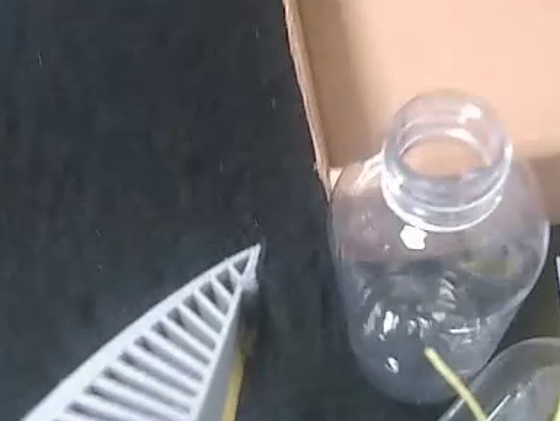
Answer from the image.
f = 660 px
| point (204,187) camera distance | 24.1 cm |
| distance point (12,48) to point (3,222) | 8.7 cm |
| distance point (314,232) to point (204,187) | 4.5 cm |
